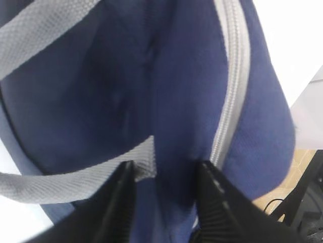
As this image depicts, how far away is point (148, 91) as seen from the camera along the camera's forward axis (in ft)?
0.391

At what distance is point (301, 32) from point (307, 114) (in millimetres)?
724

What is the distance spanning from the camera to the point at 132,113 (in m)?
0.126

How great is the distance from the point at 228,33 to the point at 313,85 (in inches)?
42.67

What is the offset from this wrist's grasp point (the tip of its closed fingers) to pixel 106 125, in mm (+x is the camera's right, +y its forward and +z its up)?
(-31, 11, 25)

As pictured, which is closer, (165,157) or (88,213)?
(88,213)

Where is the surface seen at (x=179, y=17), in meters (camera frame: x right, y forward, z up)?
(0.008, 0.106, 0.040)

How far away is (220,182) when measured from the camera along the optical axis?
9.3 centimetres

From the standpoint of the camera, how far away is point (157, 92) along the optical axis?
117 mm

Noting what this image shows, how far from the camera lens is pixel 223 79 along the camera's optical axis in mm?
114

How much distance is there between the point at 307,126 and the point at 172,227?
1285mm

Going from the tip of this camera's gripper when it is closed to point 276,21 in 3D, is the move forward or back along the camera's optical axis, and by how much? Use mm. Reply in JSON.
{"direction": "forward", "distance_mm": 387}

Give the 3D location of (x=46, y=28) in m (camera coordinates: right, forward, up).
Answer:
(-0.053, 0.115, 0.039)

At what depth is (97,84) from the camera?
12.6 cm

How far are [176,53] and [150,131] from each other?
3.9cm

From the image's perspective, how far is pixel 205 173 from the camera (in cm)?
10.0

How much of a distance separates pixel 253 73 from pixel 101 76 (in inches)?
2.93

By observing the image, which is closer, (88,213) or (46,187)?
(88,213)

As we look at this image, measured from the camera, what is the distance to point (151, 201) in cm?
11.9

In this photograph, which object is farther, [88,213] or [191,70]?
[191,70]

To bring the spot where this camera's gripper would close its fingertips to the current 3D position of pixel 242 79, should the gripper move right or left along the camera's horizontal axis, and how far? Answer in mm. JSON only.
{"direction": "right", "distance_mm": 36}

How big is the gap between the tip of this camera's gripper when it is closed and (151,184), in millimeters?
8

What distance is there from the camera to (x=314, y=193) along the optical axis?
0.526 m

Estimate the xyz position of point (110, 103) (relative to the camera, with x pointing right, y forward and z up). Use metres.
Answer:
(-0.027, 0.128, 0.005)
